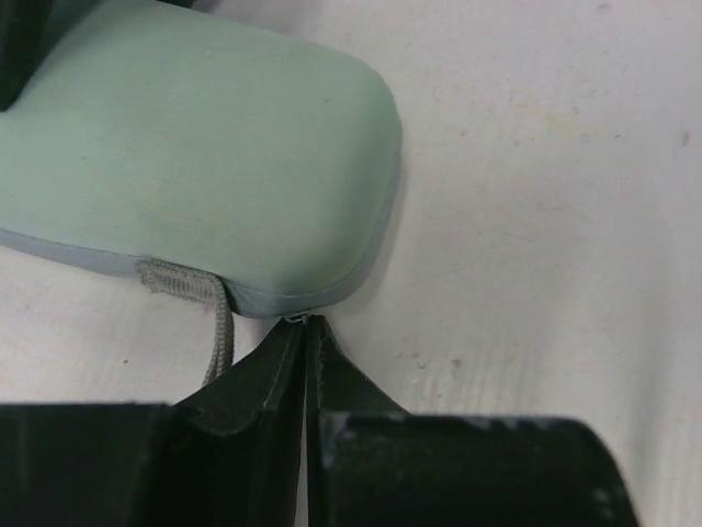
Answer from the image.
Along the viewing direction, how far away is the surface at (310, 312), in cm? Round it.
Answer:
About 15 cm.
Need to know how much deeper the surface at (674, 216) is than the surface at (125, 268). Measure in cm. Round it.
Answer:
That's about 3 cm.
Would you say the surface at (434, 299) is behind the surface at (315, 102), depth-wise, from the camera's view? Reply YES or NO.
Answer:
YES
If I drew a straight line from the surface at (125, 268) to the surface at (434, 299), how long would it be, in cm? Round it.
Answer:
About 10 cm apart.
